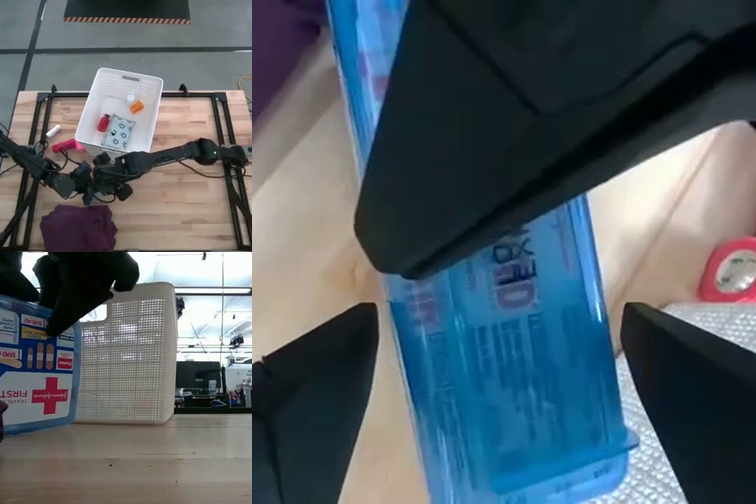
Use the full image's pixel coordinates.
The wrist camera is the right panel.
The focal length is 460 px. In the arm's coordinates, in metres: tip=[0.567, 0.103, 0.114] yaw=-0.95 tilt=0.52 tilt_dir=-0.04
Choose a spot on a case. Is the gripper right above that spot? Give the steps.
Case: at (506, 349)
Going straight down, the gripper lands at: (514, 330)
Gap right in the picture ≈ -0.005 m
Gap up in the picture ≈ -0.004 m
Picture right, in the arm's axes = (cos(yaw), sin(yaw)) = (cos(-0.95), sin(-0.95)) = (0.582, -0.813)
Picture up, in the arm's axes = (-sin(yaw), cos(yaw)) = (0.813, 0.582)
Move = gap right × picture right + gap up × picture up = -0.005 × (0.582, -0.813) + (-0.004) × (0.813, 0.582) = (-0.006, 0.002) m
Target = tip + move = (0.567, 0.103) + (-0.006, 0.002) = (0.561, 0.105) m
Length of the move = √((-0.006)² + 0.002²) = 0.006 m
Lined up (within 0.02 m)? 0.006 < 0.02, so yes
